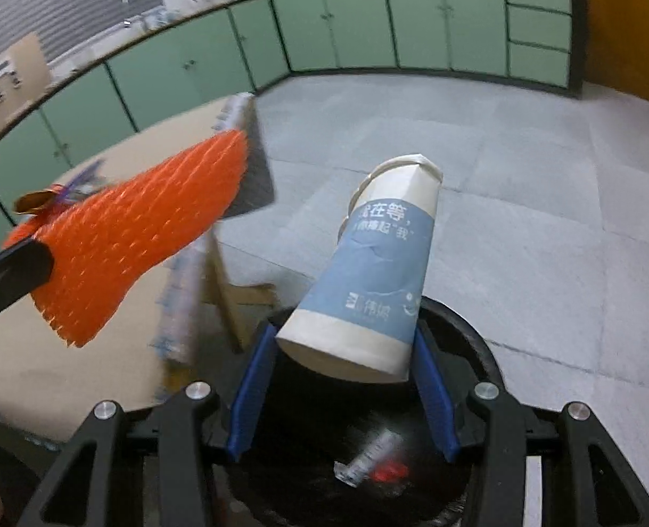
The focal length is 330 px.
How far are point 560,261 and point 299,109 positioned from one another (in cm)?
157.1

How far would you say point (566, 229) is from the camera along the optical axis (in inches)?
30.09

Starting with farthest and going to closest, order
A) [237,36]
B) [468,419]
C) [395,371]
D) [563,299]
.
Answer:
[237,36], [563,299], [395,371], [468,419]

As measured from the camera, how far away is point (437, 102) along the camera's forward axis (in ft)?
4.785

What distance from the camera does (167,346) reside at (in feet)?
0.619

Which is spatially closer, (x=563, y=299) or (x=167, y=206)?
(x=167, y=206)

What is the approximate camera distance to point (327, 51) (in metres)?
1.993

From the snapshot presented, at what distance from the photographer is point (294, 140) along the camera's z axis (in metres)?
1.467

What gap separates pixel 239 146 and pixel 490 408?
0.485 ft

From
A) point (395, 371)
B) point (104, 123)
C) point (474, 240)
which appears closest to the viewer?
point (395, 371)

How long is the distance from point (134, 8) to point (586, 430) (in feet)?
8.881

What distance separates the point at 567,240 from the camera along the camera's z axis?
0.739 m

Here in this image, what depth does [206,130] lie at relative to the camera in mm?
419

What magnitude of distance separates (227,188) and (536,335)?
2.360 ft

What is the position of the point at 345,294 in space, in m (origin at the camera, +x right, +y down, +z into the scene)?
(0.007, 0.010, 0.104)

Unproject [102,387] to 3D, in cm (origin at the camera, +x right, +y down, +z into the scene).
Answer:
(-15.7, 8.8, 17.8)

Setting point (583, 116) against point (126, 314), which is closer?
point (126, 314)

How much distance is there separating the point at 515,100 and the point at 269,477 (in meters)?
1.845

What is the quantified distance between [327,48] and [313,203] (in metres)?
1.591

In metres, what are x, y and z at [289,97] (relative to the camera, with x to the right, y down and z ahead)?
(-0.242, -1.091, 1.958)

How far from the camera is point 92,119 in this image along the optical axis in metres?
1.267

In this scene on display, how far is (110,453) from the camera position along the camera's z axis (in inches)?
2.06

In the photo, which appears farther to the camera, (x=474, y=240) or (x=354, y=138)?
(x=354, y=138)
